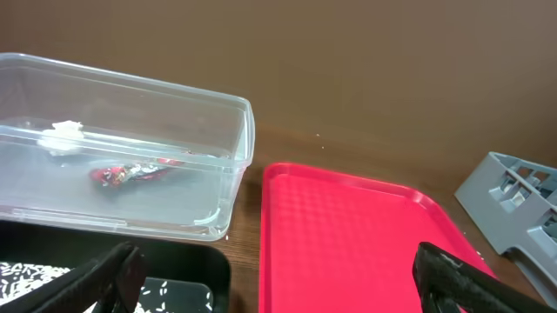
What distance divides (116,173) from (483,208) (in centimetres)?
54.1

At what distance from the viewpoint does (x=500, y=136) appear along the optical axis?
65.9 cm

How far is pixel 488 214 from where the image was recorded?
0.452 metres

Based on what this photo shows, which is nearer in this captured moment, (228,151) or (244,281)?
(244,281)

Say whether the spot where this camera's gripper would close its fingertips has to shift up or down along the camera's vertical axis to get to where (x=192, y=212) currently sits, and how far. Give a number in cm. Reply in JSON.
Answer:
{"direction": "down", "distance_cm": 2.4}

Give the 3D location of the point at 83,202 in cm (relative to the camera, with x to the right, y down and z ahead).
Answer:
(-20.0, 4.6, 28.5)

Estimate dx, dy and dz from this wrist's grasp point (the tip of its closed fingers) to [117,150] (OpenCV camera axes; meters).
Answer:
(-0.135, -0.039, 0.142)

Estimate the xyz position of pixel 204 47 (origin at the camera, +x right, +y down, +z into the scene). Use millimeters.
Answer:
(-142, -209, 534)

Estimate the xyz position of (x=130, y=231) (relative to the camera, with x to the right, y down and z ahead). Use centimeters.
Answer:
(-15.2, 7.6, 28.6)

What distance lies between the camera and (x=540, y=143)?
672mm

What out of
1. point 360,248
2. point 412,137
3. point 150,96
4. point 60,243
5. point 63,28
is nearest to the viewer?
point 60,243

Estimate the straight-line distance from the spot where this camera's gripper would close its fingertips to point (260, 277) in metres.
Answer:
0.191

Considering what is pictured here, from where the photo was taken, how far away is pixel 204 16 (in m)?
0.508

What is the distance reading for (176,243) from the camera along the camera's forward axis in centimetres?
24.2

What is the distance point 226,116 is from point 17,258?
272 millimetres

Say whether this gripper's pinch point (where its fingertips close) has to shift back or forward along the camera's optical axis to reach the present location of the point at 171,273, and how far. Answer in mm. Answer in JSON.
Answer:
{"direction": "forward", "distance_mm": 157}

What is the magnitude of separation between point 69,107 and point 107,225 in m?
0.210

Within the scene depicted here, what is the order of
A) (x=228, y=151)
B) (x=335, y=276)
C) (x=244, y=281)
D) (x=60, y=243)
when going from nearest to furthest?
(x=60, y=243) < (x=244, y=281) < (x=335, y=276) < (x=228, y=151)

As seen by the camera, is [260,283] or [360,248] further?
[360,248]

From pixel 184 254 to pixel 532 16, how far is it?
2.353ft

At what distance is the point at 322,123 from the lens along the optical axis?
2.049 feet

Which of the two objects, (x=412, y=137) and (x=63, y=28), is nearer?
(x=63, y=28)

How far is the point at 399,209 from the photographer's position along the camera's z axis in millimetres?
453

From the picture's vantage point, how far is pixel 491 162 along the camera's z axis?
0.485 m

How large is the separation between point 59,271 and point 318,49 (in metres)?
0.508

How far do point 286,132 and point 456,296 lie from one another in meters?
0.537

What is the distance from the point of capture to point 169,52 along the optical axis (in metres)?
0.536
